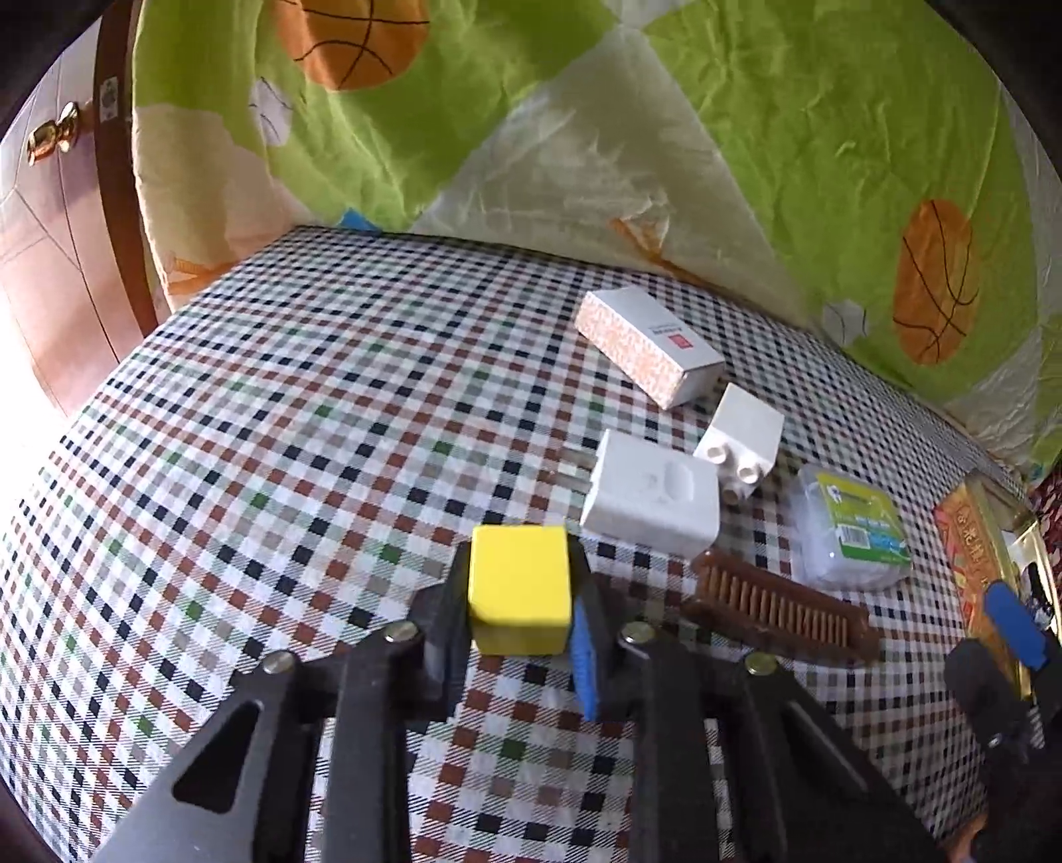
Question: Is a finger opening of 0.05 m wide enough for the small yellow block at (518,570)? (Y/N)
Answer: Y

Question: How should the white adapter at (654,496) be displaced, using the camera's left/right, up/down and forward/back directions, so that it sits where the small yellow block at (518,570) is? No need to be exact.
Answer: left by 0.05 m, down by 0.02 m and back by 0.03 m

